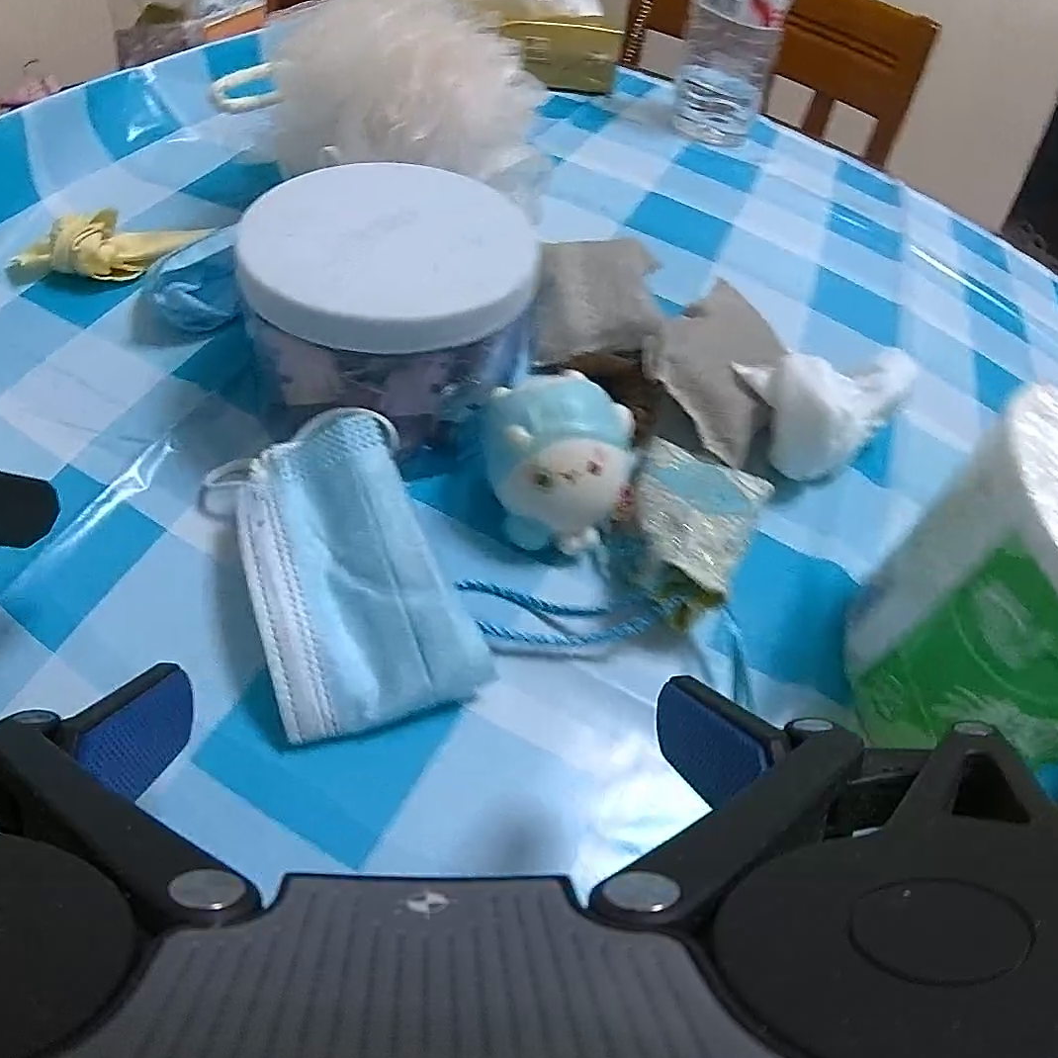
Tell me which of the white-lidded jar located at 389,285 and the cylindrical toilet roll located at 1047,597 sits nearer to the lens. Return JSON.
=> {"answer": "cylindrical toilet roll"}
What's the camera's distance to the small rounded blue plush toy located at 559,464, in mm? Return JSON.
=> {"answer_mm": 216}
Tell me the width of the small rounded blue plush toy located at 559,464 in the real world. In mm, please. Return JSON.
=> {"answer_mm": 46}
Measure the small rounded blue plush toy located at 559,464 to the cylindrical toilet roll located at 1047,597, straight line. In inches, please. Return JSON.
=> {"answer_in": 6}
